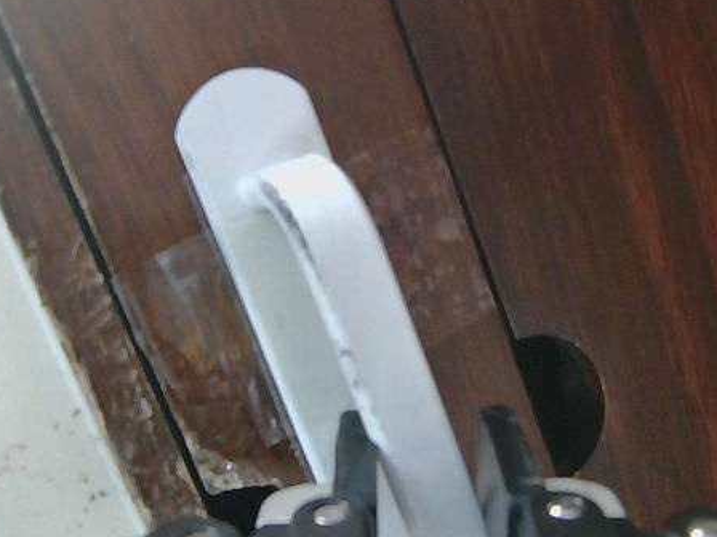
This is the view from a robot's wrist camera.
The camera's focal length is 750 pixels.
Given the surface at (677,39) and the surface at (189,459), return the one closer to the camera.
The surface at (189,459).
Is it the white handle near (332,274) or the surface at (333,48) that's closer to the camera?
The white handle near (332,274).
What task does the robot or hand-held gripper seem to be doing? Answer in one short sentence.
It seems to be gripping a handle, perhaps to pull something open.
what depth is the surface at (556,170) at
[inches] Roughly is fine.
7 inches.
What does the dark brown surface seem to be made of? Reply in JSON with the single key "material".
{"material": "wood"}
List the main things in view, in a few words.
White handle, brown wooden panels, clear tape, gripper fingers
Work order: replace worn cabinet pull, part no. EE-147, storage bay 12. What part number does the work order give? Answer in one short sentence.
The part number is EE-147.
